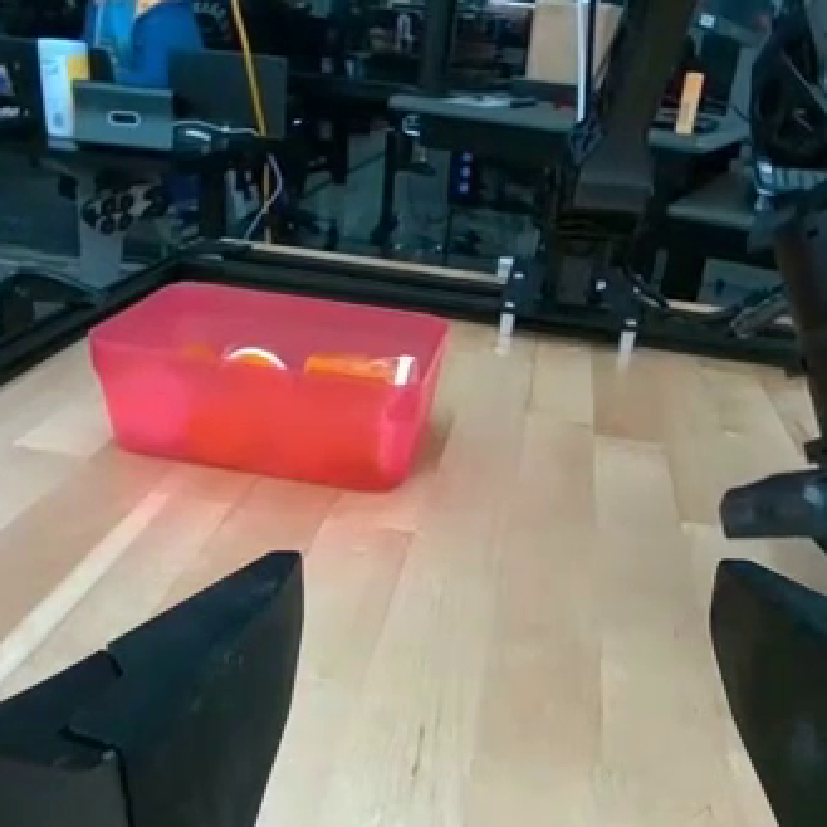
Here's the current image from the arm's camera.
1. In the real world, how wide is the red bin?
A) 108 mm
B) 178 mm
B) 178 mm
